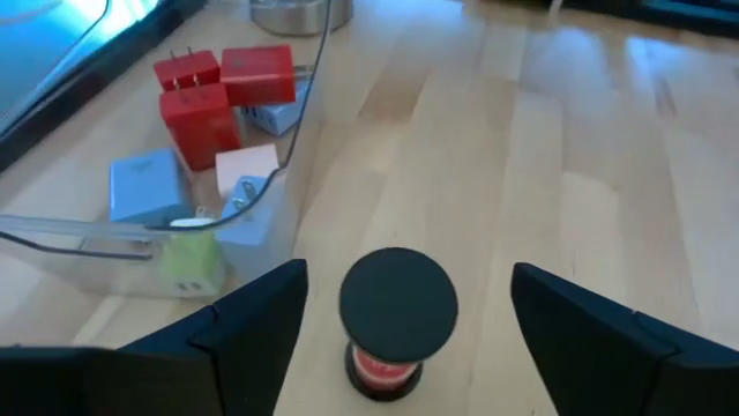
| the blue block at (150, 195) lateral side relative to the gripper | left |
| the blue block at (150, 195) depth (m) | 0.248 |
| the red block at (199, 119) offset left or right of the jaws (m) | left by 0.134 |
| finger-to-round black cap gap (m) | 0.036 |
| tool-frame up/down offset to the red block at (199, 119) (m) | up by 0.027 |
